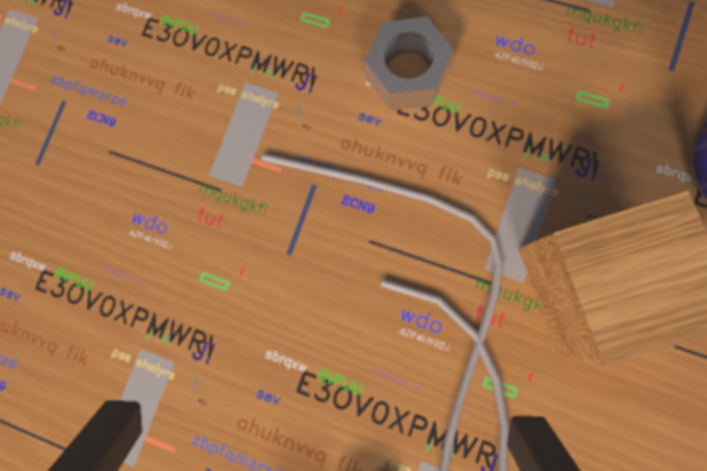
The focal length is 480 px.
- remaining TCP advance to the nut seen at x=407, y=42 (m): 0.178
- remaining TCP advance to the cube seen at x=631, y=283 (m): 0.083
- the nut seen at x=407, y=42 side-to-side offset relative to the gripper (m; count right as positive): 0.038
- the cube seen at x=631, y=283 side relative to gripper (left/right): right
